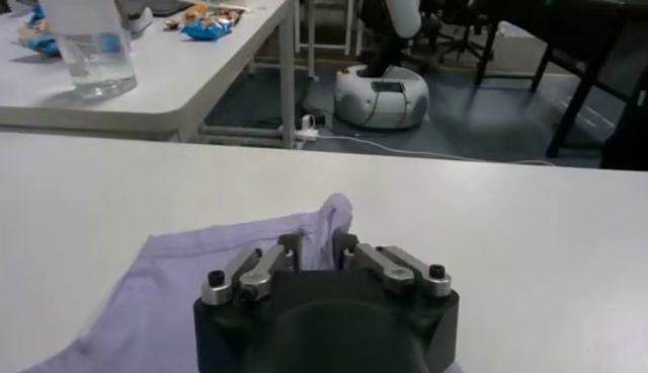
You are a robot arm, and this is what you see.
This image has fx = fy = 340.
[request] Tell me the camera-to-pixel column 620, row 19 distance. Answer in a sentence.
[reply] The depth is 148 centimeters.
